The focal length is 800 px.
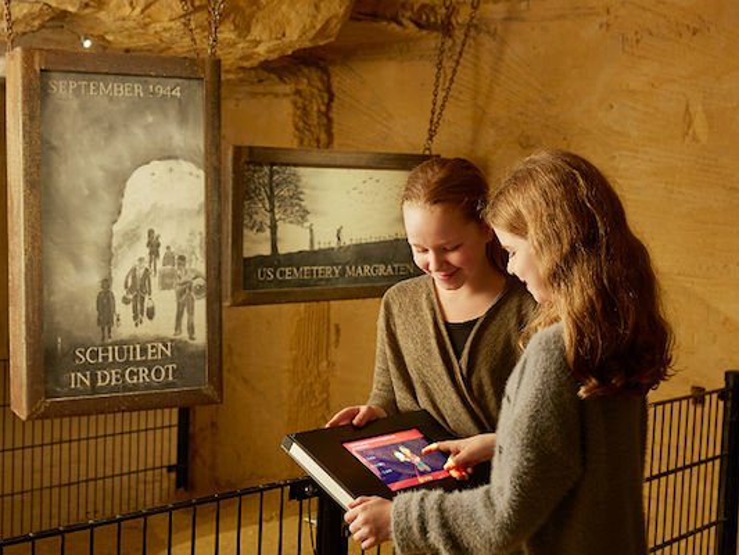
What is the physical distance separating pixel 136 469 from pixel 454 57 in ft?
10.5

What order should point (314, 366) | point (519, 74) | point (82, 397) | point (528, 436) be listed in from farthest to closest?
1. point (314, 366)
2. point (519, 74)
3. point (82, 397)
4. point (528, 436)

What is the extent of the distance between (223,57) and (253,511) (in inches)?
94.5

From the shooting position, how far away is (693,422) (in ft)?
9.03

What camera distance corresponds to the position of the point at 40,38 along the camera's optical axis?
11.0 feet

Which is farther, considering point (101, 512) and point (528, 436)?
point (101, 512)

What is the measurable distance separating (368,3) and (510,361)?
2329 mm

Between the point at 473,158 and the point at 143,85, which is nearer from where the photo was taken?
the point at 143,85

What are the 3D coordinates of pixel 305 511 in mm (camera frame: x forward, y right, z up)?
(4386, -350, -1281)

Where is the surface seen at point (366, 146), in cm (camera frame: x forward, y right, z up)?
(411, -1, 67)

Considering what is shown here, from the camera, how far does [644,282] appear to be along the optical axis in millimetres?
1235

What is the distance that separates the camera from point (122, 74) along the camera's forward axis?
1.99 meters

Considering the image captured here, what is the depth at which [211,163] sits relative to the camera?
210 centimetres

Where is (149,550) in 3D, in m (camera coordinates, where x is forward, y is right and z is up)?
(4.10, -1.13, -1.40)

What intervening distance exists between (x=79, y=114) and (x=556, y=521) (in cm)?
145

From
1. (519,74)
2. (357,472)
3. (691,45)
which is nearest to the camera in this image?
(357,472)

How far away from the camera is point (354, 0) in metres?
3.22

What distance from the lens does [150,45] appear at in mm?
3385

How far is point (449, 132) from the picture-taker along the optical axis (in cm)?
369

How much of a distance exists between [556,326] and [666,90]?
197 cm

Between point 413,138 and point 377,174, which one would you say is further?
point 413,138

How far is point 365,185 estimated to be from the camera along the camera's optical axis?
3.21 metres

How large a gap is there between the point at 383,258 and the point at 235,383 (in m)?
1.89
